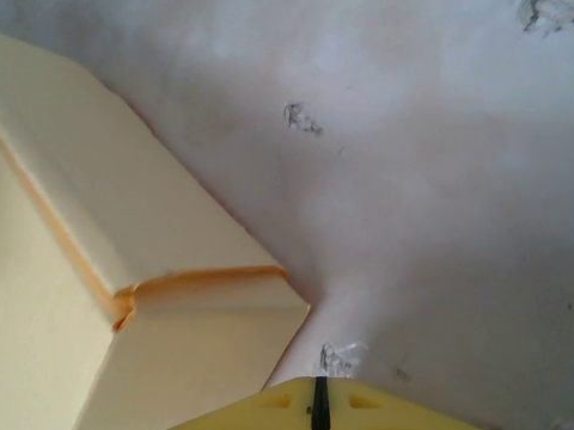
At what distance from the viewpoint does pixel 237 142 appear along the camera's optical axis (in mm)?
118

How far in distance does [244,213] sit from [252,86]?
3.1 cm

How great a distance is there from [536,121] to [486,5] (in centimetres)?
2.3

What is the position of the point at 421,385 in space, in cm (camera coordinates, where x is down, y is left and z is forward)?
(3.3, -2.6, 8.7)

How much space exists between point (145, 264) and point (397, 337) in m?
0.05

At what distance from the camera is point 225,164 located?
0.394 feet

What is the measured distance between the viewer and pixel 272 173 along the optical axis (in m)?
0.11

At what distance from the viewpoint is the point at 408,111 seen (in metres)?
0.09

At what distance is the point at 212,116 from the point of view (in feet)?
0.41

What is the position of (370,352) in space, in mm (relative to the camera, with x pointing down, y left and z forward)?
(28, -17, 94)

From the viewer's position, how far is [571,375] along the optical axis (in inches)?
2.83

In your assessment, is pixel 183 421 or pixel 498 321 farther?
pixel 183 421

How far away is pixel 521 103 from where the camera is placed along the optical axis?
7.7 centimetres

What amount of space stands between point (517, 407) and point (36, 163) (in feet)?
0.32

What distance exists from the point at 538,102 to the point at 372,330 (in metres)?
0.05

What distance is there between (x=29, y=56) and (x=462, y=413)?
0.14 meters

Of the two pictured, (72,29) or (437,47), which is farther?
(72,29)

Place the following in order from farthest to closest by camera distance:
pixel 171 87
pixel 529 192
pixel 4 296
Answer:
pixel 171 87
pixel 4 296
pixel 529 192

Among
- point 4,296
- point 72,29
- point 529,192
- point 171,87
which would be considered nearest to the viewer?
point 529,192

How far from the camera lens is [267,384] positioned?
0.361 feet

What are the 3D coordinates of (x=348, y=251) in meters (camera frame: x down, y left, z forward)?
(0.008, -0.013, 0.098)

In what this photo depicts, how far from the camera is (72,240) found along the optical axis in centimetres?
8.0

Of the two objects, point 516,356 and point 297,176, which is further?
point 297,176
